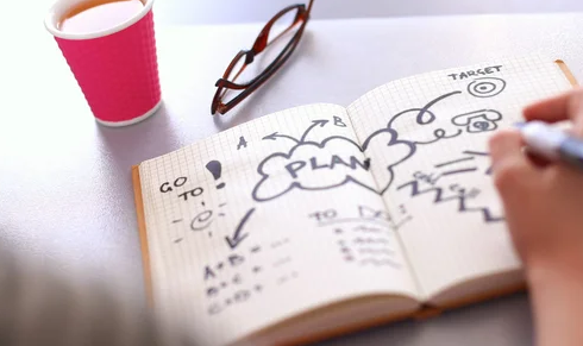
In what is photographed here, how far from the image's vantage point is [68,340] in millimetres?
264

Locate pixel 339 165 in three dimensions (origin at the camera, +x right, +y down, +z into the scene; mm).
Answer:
(40, -6, 639)

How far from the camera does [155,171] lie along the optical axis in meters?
0.70

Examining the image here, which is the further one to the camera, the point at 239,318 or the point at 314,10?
the point at 314,10

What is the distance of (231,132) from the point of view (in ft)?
2.34

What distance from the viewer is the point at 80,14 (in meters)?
0.75

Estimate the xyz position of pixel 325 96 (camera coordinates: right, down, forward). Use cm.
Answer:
(3, -8, 77)

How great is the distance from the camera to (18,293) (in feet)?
0.89

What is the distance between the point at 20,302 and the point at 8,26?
76 centimetres

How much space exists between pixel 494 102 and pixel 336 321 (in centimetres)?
26

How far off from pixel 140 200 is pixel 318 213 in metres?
0.18

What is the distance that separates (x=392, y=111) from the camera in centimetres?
69

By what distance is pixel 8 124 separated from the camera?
812 mm

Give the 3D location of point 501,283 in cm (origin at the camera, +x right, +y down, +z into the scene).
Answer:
(15, 8, 54)

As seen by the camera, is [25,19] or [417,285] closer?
[417,285]

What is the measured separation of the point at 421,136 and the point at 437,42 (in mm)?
196

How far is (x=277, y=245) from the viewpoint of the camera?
58 centimetres

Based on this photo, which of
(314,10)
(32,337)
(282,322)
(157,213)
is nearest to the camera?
(32,337)

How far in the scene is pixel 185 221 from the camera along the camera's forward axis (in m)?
0.63

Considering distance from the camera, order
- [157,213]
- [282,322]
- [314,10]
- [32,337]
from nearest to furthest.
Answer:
[32,337] → [282,322] → [157,213] → [314,10]

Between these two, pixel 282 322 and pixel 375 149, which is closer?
pixel 282 322

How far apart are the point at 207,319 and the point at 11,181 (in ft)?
1.00
